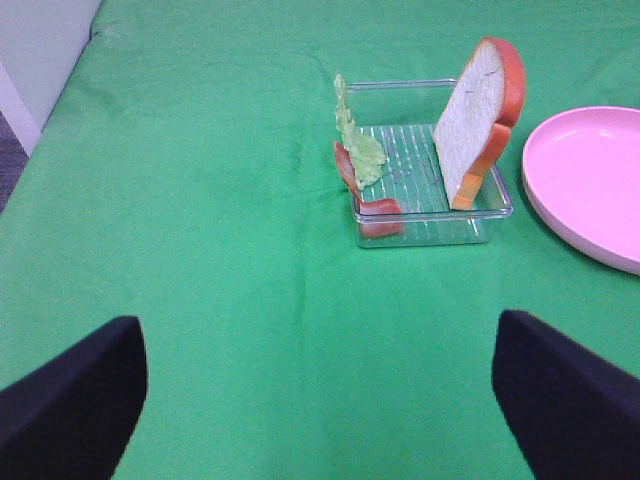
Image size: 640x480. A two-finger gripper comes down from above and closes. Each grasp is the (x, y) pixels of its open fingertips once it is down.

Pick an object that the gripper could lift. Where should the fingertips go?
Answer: [[314, 176], [374, 171]]

